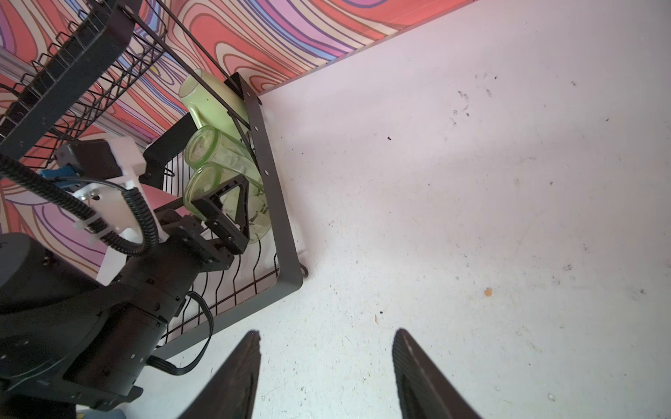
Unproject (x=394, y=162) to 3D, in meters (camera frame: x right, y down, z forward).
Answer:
(0.096, -0.058, 0.311)

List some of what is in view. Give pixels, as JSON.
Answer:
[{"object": "clear green tumbler", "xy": [217, 152]}, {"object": "pale yellow-green mug", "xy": [210, 105]}]

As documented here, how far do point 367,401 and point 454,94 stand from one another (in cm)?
35.2

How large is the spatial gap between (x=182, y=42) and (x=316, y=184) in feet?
1.335

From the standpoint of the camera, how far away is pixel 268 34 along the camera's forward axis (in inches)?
17.47

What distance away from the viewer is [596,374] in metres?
0.174

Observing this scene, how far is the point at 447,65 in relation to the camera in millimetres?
326

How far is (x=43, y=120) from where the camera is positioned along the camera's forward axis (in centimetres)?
23.4

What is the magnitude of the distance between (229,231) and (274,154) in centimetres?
22.5

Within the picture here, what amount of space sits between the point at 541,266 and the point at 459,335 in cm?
9.2

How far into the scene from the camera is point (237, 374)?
7.1 cm

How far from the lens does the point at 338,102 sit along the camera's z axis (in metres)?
0.400

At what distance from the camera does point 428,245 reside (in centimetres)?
25.7

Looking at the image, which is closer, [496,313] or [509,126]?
[496,313]

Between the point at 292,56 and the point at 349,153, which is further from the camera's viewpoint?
the point at 292,56

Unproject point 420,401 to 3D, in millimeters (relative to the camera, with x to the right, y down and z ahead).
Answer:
(29, 53, 69)

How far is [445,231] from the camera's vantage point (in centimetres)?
25.4

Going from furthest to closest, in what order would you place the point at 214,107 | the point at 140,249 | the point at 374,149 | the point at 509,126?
1. the point at 214,107
2. the point at 374,149
3. the point at 509,126
4. the point at 140,249
